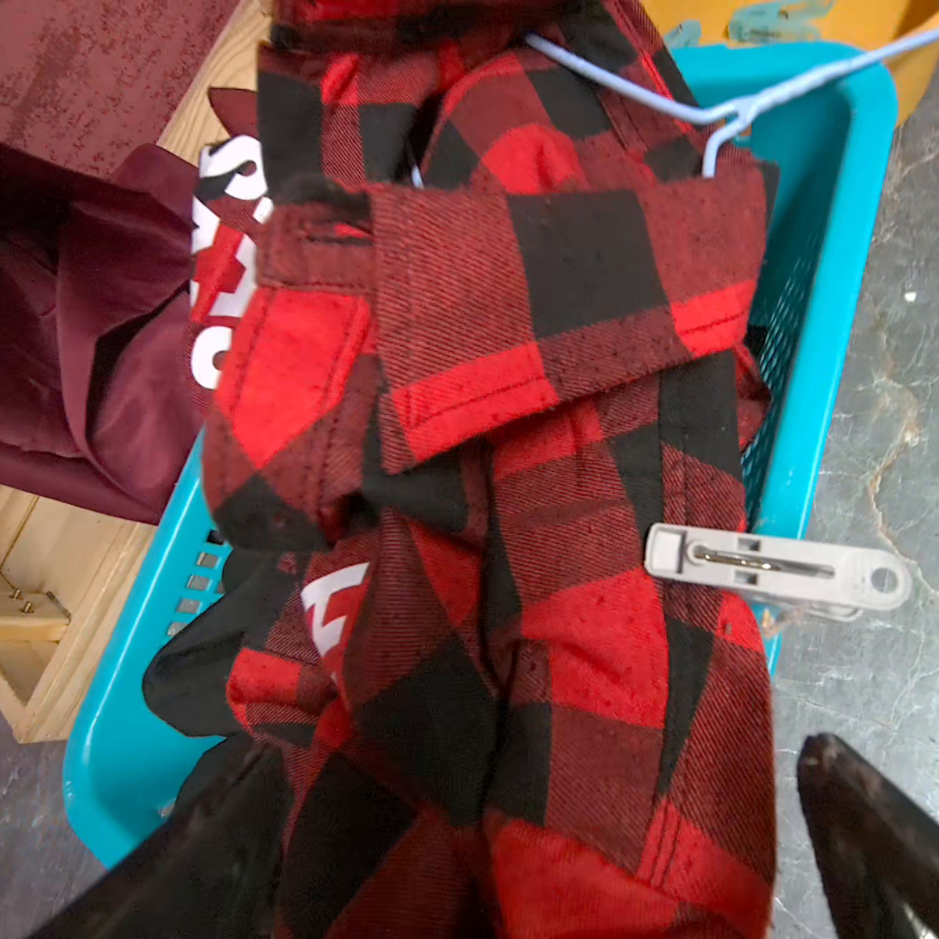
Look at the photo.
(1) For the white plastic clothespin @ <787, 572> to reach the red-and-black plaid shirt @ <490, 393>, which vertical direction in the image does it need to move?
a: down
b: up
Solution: b: up
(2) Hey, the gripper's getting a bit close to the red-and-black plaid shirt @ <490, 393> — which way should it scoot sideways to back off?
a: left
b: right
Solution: b: right
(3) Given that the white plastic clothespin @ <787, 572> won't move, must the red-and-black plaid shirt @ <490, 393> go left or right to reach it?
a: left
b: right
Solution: b: right
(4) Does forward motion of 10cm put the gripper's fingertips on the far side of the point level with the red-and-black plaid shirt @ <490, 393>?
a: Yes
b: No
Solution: a: Yes
